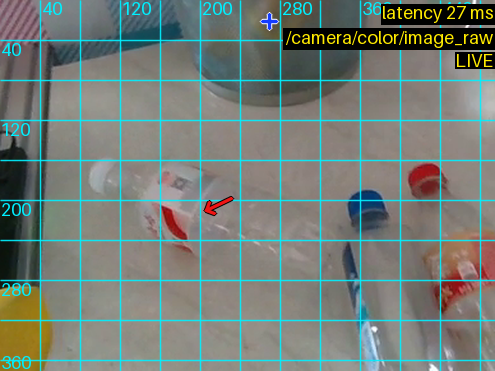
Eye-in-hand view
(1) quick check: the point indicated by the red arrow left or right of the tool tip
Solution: left
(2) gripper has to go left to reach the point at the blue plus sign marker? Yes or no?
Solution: Yes.
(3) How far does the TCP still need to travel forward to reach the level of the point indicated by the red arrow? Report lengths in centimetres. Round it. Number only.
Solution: 25
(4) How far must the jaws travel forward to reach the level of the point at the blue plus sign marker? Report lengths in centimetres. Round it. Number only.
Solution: 40
